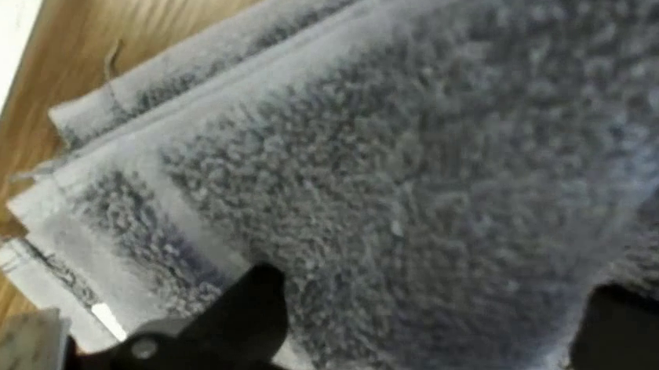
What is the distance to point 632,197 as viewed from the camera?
0.375 feet

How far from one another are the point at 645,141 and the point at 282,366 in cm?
7.7

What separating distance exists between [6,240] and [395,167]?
11.2 cm

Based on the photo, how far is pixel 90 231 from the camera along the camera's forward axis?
14.6cm

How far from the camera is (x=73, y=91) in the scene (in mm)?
135

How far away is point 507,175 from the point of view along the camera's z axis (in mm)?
115

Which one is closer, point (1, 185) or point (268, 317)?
point (268, 317)

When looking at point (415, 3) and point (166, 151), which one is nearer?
point (415, 3)

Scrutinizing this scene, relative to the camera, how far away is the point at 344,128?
0.397 feet

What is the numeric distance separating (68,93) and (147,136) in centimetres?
2.3

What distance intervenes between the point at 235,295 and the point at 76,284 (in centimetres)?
6.3

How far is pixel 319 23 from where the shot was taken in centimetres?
11.4

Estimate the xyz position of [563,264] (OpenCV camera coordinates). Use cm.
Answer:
(5.0, 1.7, 12.4)

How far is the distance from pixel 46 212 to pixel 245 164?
57mm

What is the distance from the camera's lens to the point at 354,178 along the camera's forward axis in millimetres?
126

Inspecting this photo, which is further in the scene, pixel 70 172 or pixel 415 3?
pixel 70 172

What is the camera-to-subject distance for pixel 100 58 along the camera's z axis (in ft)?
0.428

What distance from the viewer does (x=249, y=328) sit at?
4.61 inches

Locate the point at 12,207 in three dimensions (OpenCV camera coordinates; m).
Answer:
(-0.083, 0.006, 0.150)

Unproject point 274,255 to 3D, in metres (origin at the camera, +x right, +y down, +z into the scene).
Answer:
(-0.013, 0.017, 0.140)
